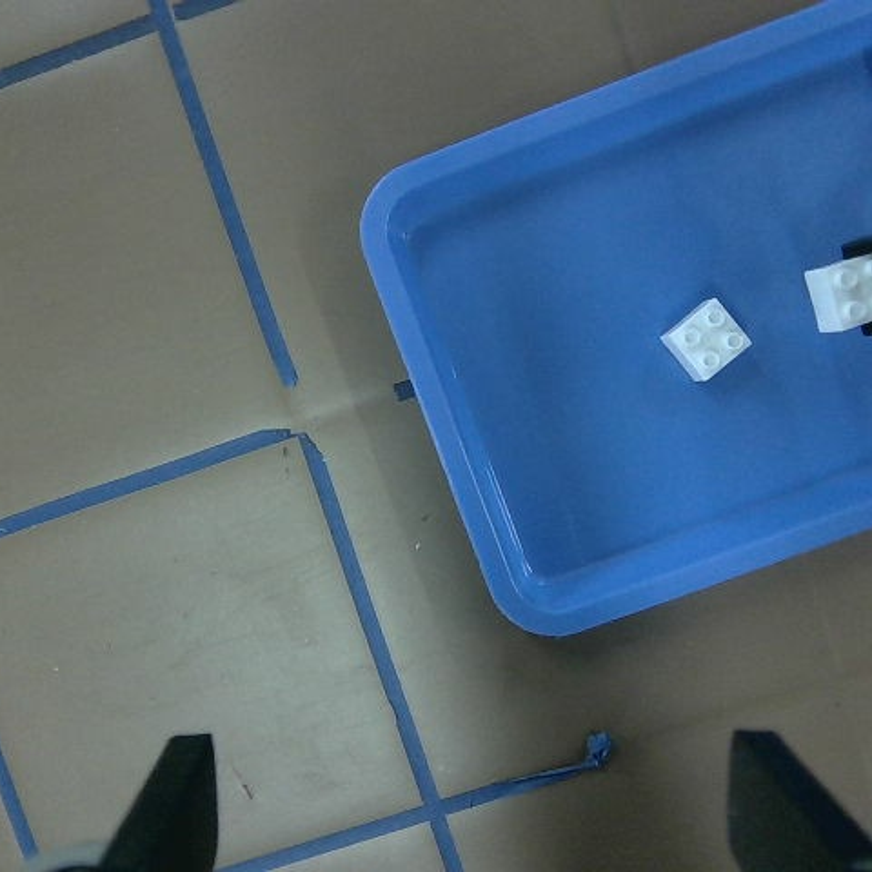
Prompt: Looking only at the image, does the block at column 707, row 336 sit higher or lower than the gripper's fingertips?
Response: higher

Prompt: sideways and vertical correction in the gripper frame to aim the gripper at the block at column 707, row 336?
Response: 14.4 centimetres to the right and 7.9 centimetres up

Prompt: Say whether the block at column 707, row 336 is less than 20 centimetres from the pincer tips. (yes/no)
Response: no

